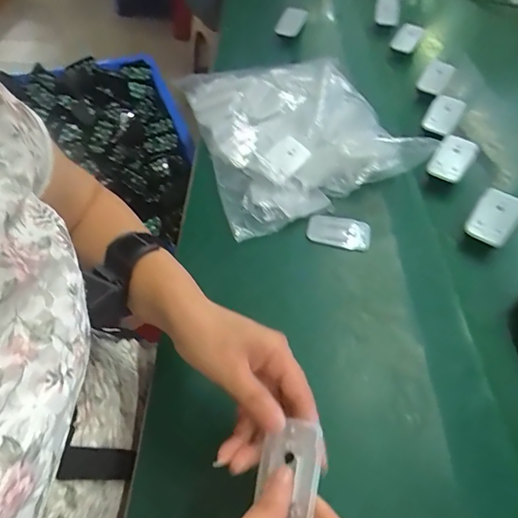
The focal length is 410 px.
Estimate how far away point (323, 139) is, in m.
0.526
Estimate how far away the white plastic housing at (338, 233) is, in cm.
47.9
